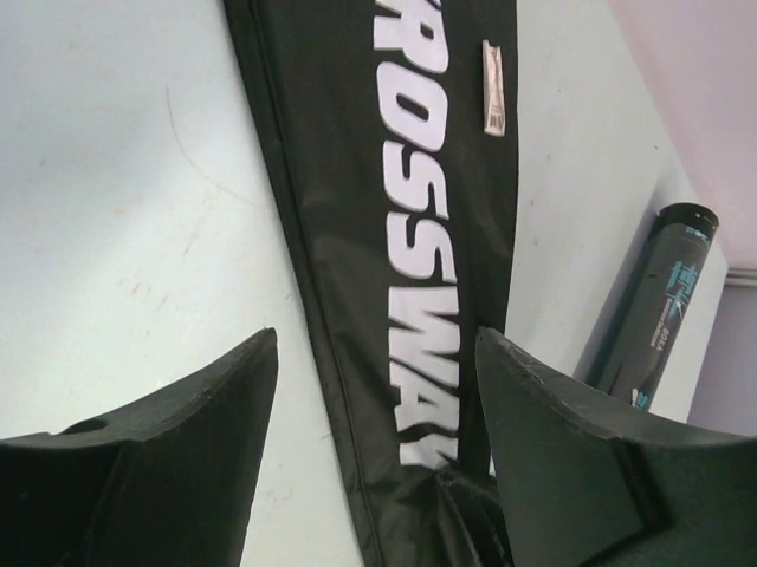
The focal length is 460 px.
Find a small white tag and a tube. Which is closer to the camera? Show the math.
Small white tag: pixel (493, 89), depth ≈ 35.2 cm
Tube: pixel (657, 297), depth ≈ 51.7 cm
Depths: 35.2 < 51.7
Closer to the camera: small white tag
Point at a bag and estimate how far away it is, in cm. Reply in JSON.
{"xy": [390, 177], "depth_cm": 29.9}
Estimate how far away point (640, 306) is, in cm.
51.9
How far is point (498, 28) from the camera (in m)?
0.356
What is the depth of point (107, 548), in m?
0.063
